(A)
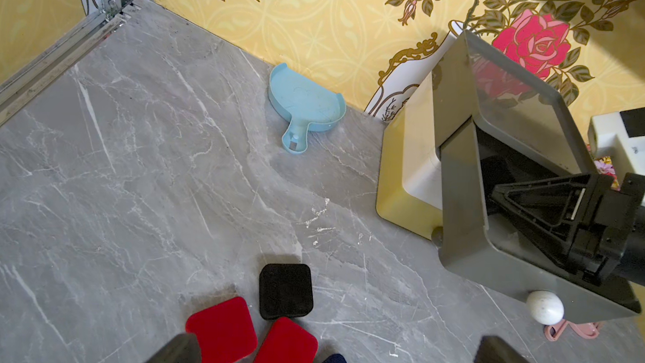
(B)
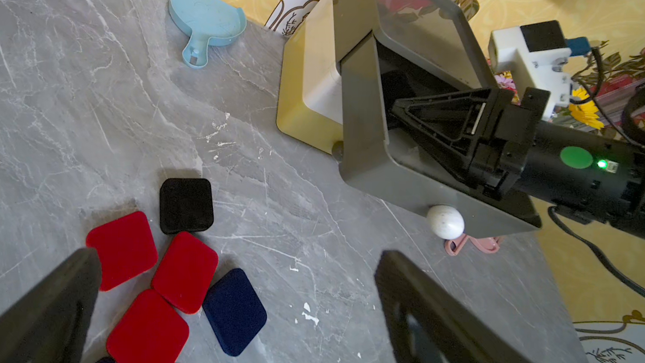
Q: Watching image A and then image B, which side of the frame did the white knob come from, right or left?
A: Right.
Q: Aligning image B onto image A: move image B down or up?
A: Down.
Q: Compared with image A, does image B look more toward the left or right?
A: Right.
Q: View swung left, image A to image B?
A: No.
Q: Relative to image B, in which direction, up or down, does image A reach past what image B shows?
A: Up.
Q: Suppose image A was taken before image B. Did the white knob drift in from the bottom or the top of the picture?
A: The bottom.
